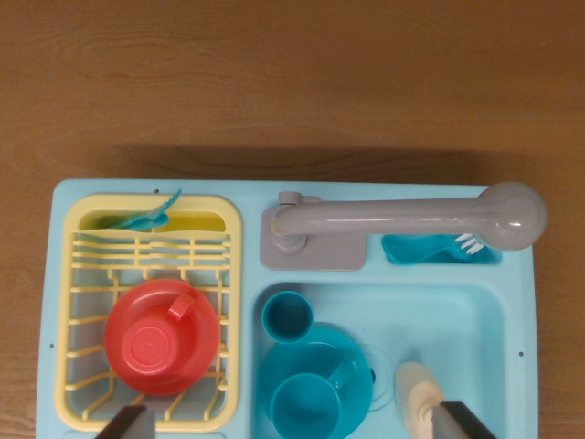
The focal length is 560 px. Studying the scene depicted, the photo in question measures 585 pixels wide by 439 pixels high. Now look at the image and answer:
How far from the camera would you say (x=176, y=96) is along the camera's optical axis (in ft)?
1.874

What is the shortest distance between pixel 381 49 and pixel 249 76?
0.451ft

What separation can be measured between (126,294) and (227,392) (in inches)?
4.98

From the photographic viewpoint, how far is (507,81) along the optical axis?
1.872ft

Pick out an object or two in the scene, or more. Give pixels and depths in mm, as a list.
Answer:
- cream bottle [419, 395]: 414 mm
- teal utensil [155, 217]: 422 mm
- yellow dish rack [87, 274]: 468 mm
- teal fork [443, 247]: 462 mm
- grey faucet [402, 219]: 273 mm
- red pot [162, 337]: 450 mm

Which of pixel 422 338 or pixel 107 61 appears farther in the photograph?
pixel 107 61

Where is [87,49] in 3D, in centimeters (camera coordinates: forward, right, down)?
(57.9, -21.5, -18.0)

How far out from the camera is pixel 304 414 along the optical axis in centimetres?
49.2

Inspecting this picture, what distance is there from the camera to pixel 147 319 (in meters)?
0.453

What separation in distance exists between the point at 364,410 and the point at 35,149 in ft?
1.335

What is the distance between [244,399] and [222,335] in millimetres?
59

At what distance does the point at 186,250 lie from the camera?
490mm

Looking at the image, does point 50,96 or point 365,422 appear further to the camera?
point 50,96

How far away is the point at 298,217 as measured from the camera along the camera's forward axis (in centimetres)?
29.9

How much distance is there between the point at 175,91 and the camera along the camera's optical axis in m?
0.572

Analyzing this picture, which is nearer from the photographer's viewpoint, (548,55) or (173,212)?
(173,212)

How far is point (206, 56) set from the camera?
0.576 metres

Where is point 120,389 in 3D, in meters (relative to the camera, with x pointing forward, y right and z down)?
(0.496, -0.155, 0.144)
